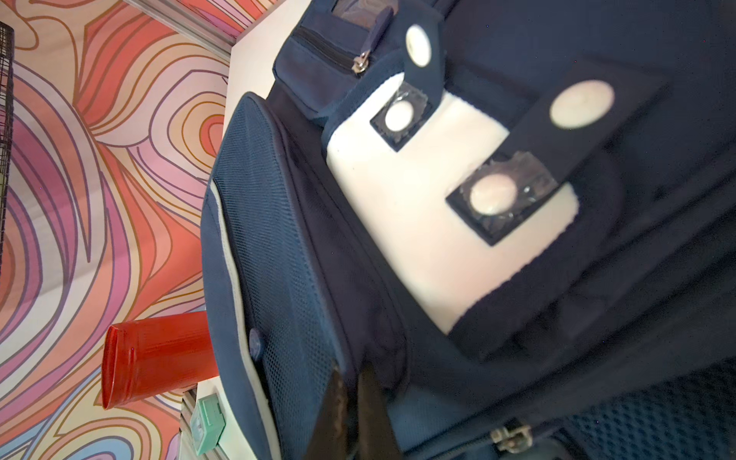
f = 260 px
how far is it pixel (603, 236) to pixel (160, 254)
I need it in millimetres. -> approximately 642 mm
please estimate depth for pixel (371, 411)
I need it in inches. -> approximately 2.7 in
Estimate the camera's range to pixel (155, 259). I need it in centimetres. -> approximately 50.9 cm
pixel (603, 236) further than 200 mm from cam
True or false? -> false
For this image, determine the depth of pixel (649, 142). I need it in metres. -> approximately 0.074 m
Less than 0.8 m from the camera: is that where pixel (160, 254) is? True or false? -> true
